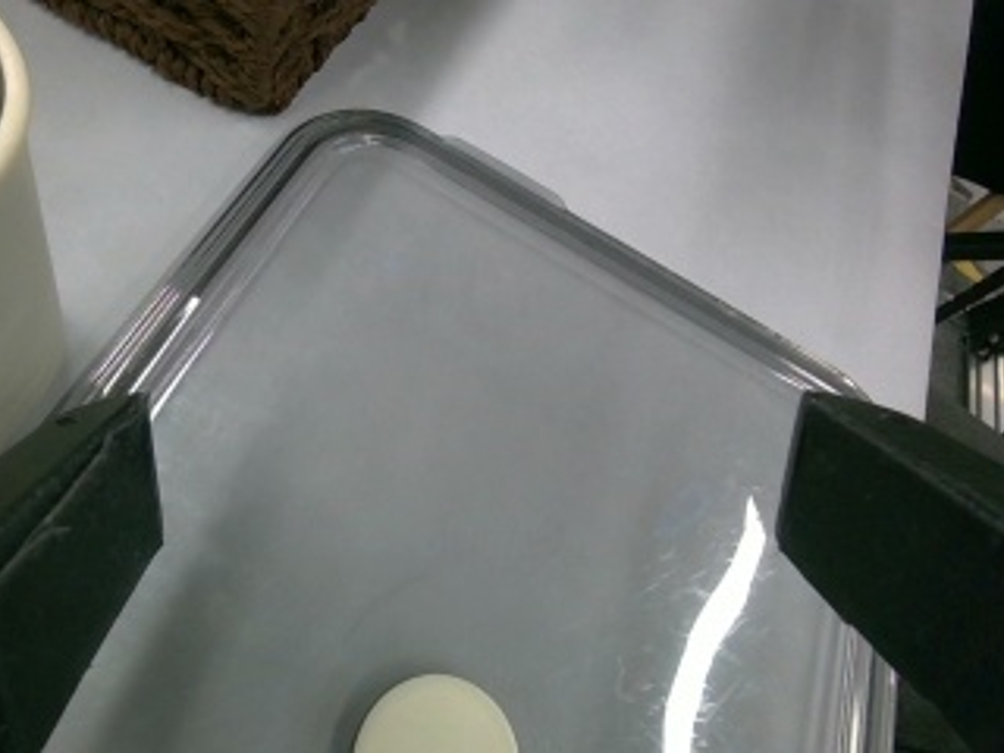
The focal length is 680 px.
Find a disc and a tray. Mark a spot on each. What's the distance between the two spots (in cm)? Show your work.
Disc: pixel (434, 720), depth ≈ 13.8 cm
Tray: pixel (487, 315), depth ≈ 18.6 cm
Difference across the image ≈ 8.8 cm
Depth difference = 18.6 - 13.8 = 4.8 cm
Total distance = √(difference across the image² + depth difference²) = √(8.8² + 4.8²) = 10.0 cm
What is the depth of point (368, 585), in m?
0.15
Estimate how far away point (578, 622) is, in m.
0.16
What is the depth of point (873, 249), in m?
0.24
